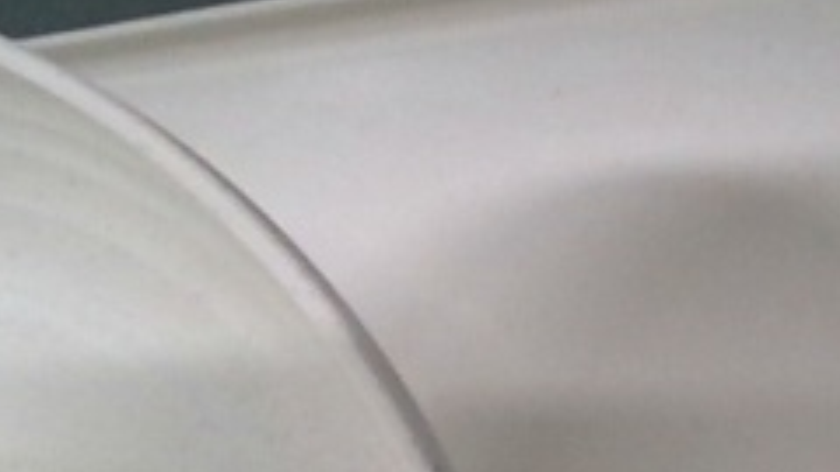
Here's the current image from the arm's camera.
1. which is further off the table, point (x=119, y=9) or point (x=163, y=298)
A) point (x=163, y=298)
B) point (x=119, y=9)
A
